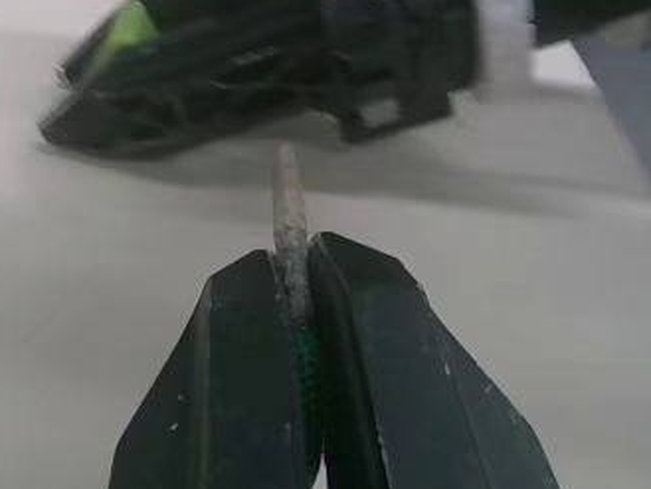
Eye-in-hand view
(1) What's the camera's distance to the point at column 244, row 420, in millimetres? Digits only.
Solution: 64
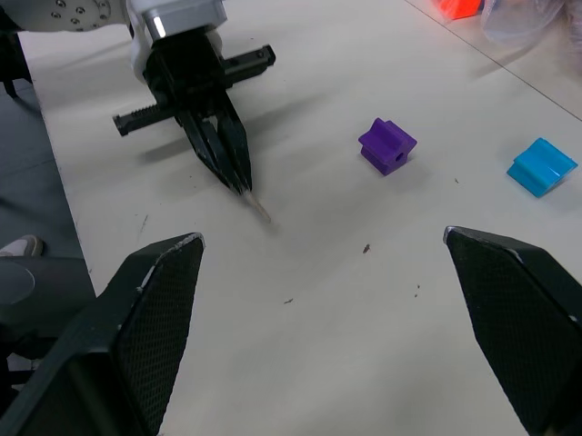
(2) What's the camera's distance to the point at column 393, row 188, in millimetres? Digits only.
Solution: 262
